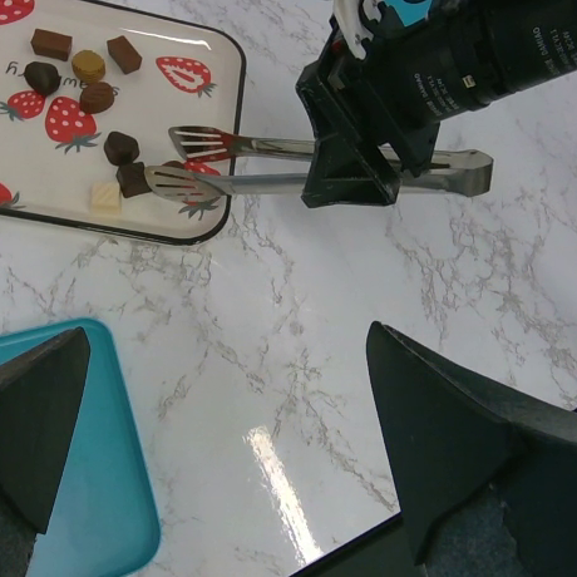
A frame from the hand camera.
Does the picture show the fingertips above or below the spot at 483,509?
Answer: Above.
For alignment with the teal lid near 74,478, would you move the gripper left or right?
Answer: Left.
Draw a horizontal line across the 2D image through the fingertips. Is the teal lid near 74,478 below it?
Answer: Yes.
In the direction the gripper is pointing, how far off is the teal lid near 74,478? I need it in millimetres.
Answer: 31 mm.
